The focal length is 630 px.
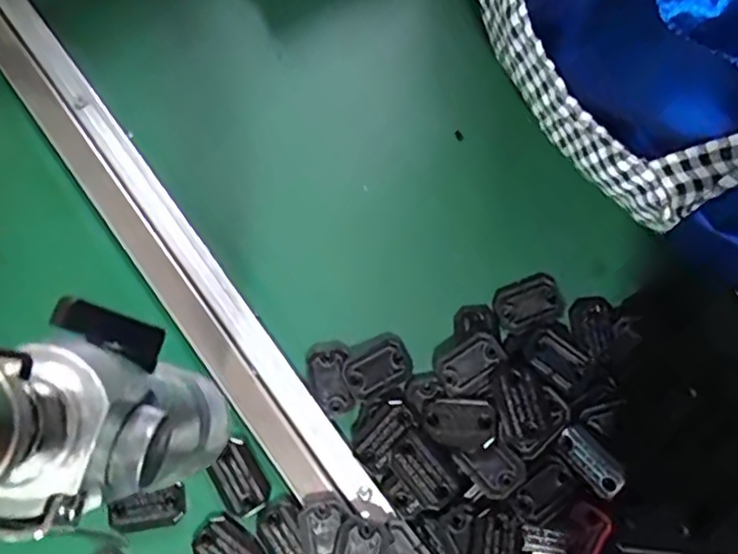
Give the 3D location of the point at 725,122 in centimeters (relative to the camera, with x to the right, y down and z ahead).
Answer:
(13.0, -5.7, 23.0)

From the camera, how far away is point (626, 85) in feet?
0.862

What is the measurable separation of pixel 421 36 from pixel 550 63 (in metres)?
0.200

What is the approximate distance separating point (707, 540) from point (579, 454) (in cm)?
8.2

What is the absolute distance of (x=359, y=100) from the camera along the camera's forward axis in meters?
0.471

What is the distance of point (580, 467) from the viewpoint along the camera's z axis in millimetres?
352

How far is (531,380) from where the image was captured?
36.0 centimetres

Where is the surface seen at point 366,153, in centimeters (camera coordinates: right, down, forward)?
(-0.2, -9.6, 48.9)

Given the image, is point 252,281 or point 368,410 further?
point 252,281

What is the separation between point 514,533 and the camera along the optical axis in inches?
13.24

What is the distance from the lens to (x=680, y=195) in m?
0.265

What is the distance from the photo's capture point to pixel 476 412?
355 mm

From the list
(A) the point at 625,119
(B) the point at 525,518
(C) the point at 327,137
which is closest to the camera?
(A) the point at 625,119

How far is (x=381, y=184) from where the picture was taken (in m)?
0.498

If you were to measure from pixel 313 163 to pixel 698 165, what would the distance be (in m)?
0.291

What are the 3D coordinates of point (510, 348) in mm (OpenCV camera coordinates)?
(87, 44, 384)

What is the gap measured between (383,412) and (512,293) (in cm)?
10.8

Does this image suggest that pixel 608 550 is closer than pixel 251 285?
Yes

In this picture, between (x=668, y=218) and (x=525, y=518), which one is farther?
(x=525, y=518)

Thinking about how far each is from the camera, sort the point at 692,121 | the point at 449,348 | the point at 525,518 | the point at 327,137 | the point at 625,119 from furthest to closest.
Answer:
the point at 327,137 → the point at 449,348 → the point at 525,518 → the point at 625,119 → the point at 692,121

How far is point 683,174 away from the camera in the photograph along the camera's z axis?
25.7 centimetres

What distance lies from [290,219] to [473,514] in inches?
10.02

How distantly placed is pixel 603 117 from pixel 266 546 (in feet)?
0.939
